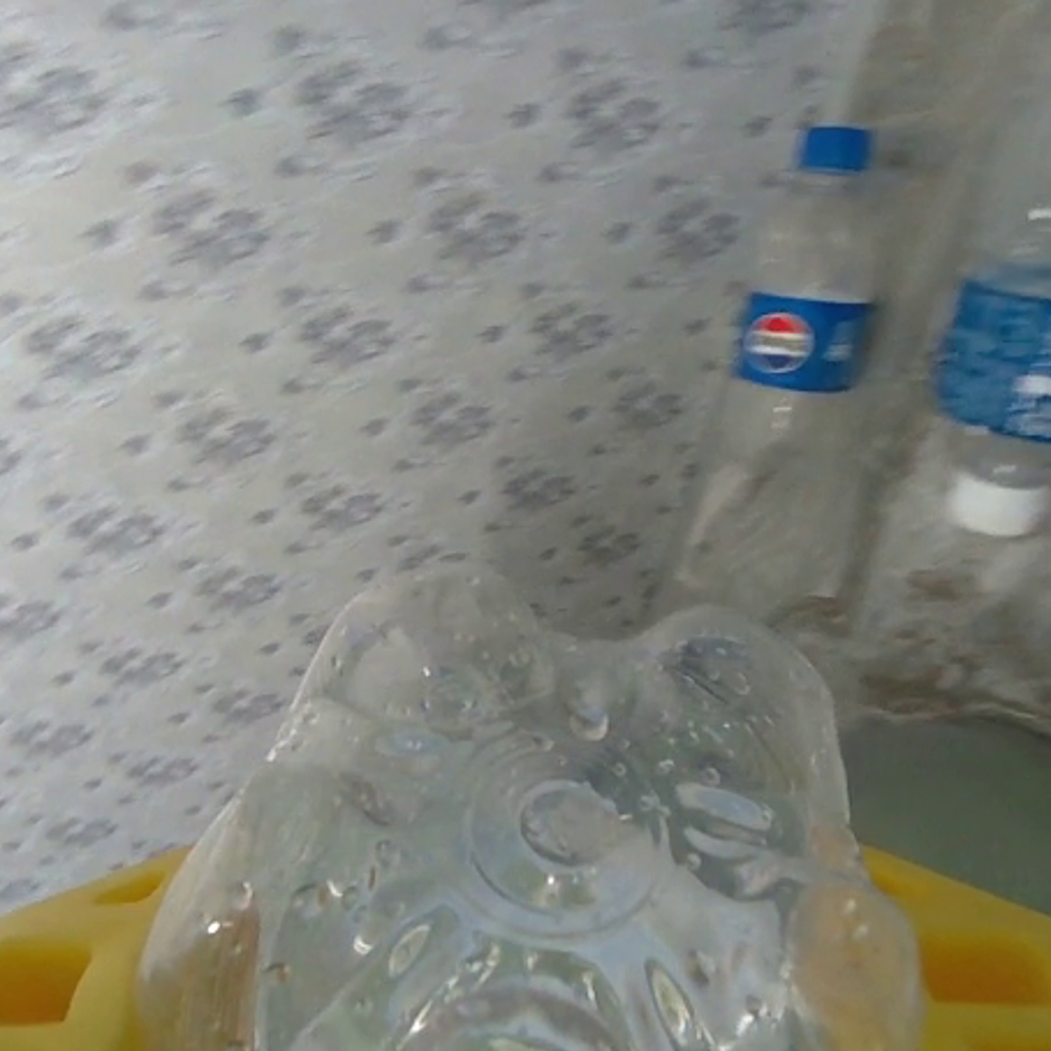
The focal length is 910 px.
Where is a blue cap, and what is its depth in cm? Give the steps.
Location: (829, 149)
Edges: (799, 149), (871, 149)
Apparent size = 871 - 799 = 72 px
Actual size: about 3.0 cm
Distance from the camera = focal length * actual size / apparent size = 910 * 3.0 / 72 = 37.9 cm
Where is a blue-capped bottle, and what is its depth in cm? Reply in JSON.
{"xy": [767, 538], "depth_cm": 52.8}
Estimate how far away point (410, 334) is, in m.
0.49
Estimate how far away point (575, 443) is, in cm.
57.8
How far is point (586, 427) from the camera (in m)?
0.57
